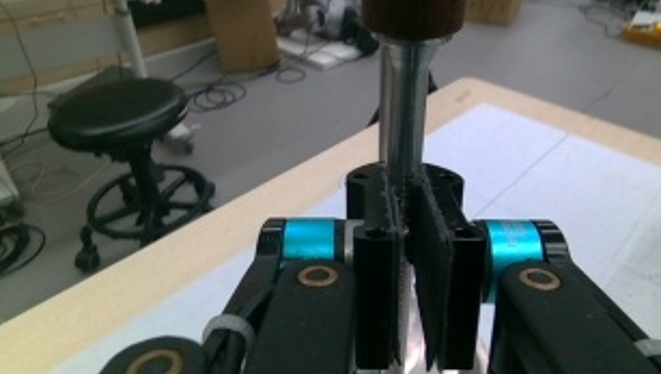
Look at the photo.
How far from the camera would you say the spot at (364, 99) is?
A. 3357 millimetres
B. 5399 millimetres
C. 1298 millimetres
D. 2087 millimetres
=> D.
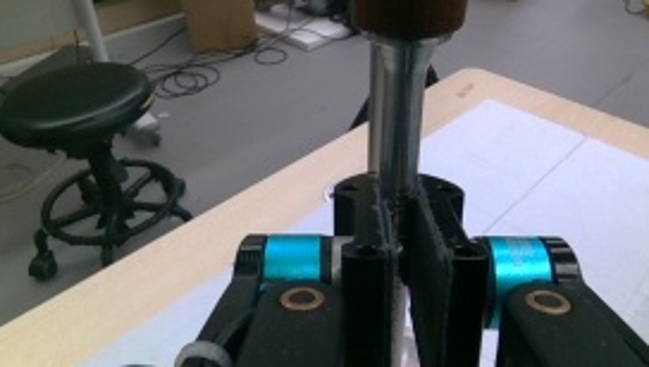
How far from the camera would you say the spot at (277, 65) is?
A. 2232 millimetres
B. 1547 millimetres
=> A.
